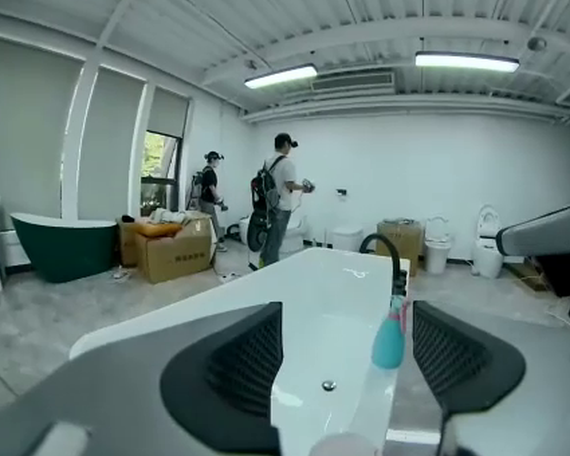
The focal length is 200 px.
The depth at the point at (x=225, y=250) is 3.34 m.
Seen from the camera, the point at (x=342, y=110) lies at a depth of 3.10 m.
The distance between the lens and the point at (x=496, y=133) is 1.77 m.
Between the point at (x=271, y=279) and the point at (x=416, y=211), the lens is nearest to the point at (x=271, y=279).
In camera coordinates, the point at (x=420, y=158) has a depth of 2.54 m.
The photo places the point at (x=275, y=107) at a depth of 3.41 m.
